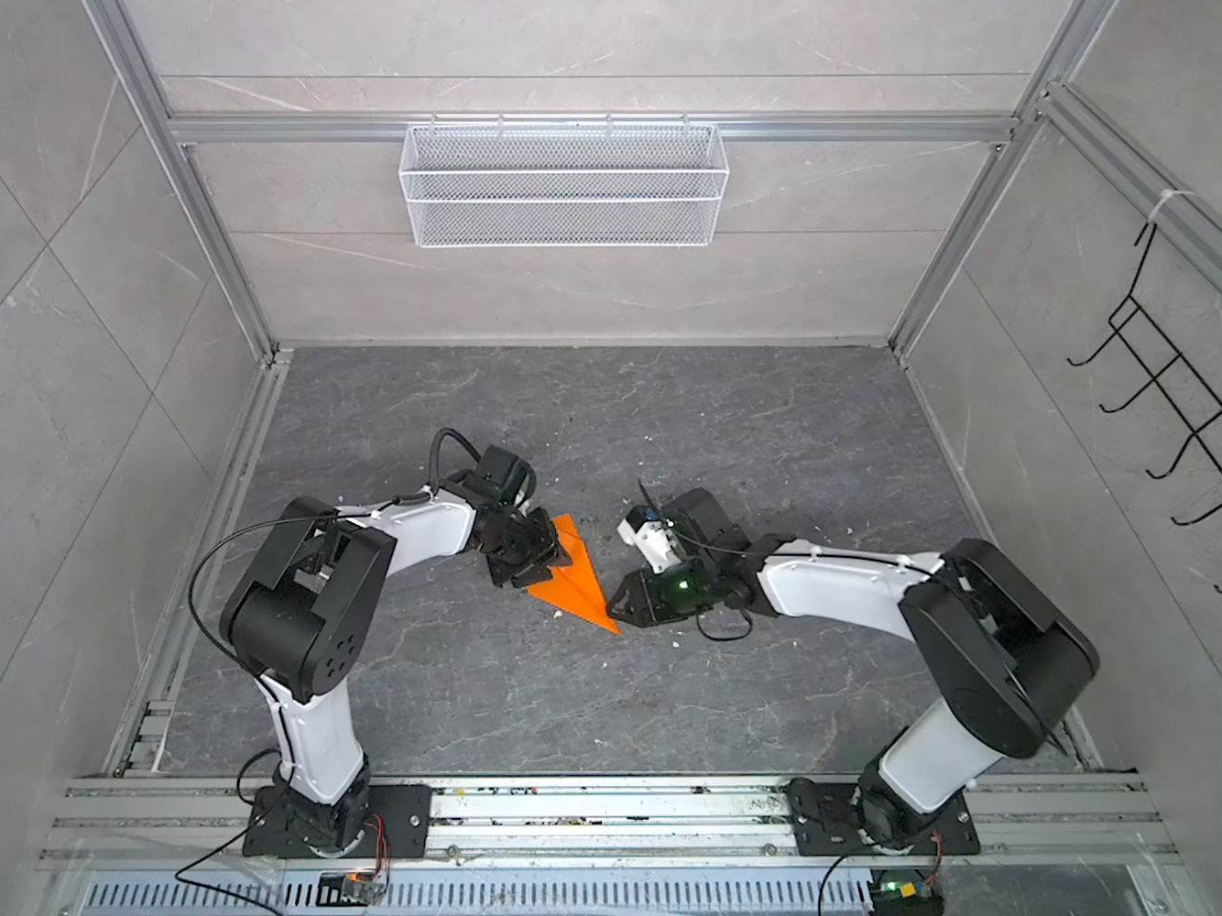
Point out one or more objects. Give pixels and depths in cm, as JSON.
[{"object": "aluminium mounting rail", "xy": [92, 820], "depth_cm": 75.8}, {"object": "white cable tie", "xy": [1167, 193], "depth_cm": 71.5}, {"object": "white wire mesh basket", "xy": [486, 195], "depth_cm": 95.9}, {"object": "white vented cable duct", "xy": [98, 892], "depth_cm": 70.9}]
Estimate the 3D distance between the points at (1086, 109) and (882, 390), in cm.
48.9
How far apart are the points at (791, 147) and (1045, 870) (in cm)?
94.1
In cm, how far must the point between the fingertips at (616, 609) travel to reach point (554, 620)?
8.5
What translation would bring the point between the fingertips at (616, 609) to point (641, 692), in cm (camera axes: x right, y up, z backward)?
2.8, -9.0, 4.6
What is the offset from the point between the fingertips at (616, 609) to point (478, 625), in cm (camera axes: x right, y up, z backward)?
-18.4, -2.3, -0.7
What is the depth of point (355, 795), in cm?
65.8
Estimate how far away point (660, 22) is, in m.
0.845
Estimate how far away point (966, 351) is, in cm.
110.5
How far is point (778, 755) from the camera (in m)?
0.798
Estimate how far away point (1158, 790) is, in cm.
76.6
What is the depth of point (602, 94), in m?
0.919
